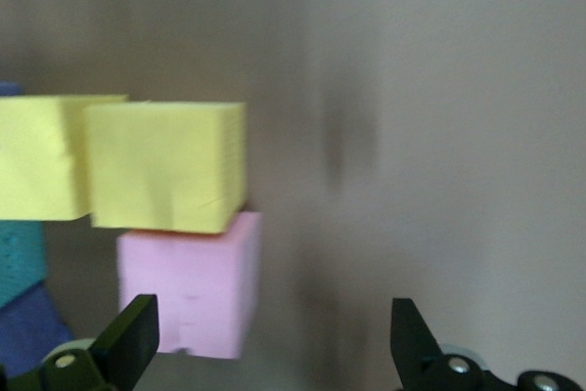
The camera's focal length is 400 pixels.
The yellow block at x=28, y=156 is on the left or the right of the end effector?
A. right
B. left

B

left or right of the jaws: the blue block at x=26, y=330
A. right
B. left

B

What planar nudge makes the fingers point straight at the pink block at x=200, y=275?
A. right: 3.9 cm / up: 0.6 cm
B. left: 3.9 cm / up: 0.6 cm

B

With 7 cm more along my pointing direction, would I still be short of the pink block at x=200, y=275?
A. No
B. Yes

A

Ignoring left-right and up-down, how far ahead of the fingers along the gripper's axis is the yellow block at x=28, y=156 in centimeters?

2.5 cm

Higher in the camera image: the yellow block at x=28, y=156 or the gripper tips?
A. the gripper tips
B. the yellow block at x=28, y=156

B

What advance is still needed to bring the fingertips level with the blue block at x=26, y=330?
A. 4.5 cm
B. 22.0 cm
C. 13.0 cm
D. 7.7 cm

D

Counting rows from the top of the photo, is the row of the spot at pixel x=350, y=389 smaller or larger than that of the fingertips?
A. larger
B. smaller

A

